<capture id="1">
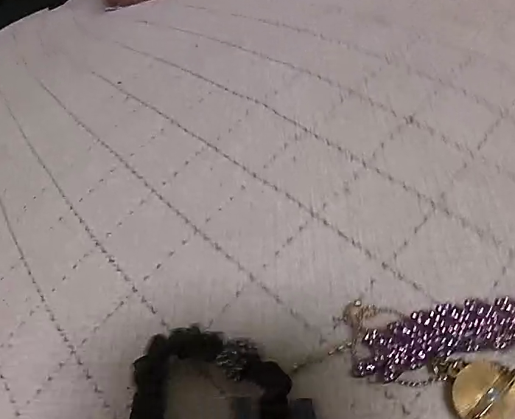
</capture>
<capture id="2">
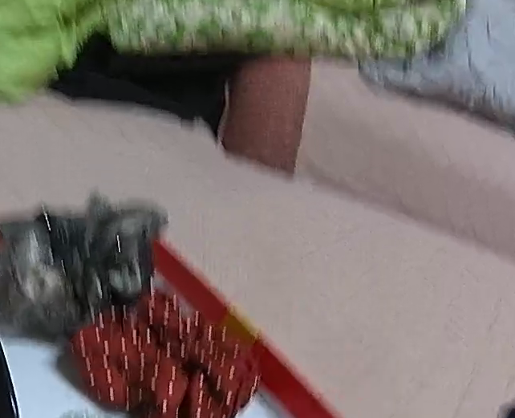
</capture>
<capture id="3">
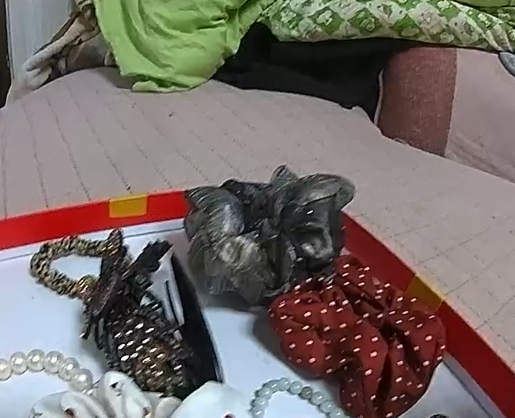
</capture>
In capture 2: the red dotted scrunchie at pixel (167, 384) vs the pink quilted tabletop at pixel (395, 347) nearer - the red dotted scrunchie
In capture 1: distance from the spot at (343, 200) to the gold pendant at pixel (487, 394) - 3.5 inches
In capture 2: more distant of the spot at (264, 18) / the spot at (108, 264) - the spot at (264, 18)
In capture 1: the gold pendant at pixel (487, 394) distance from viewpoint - 4.1 inches
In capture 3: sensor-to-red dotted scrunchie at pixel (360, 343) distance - 7.0 inches
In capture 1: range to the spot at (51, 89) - 13.0 inches
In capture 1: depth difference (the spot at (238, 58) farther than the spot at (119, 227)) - 3.0 inches
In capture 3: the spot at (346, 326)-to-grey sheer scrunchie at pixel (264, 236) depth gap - 1.6 inches
